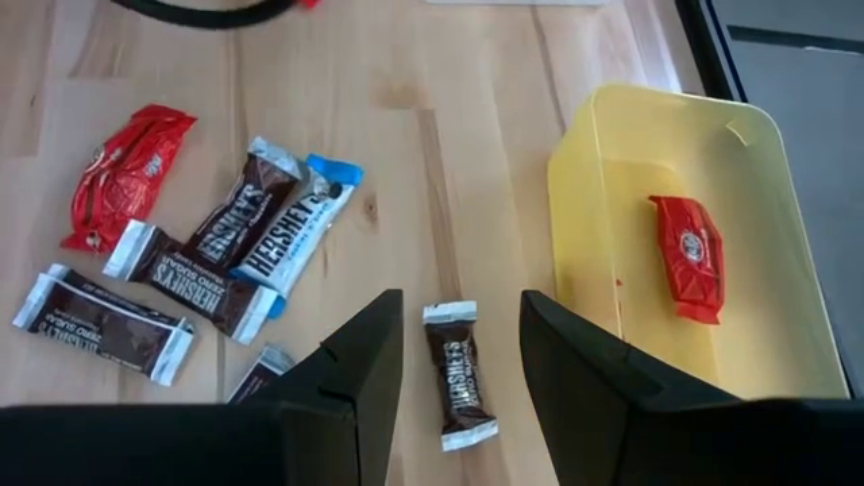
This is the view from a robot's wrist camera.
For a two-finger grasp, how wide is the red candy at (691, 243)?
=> Close to 3.6 cm.
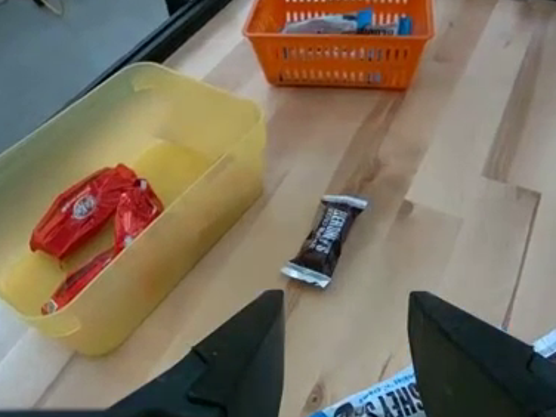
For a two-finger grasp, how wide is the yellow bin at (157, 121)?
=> Close to 13.8 cm.
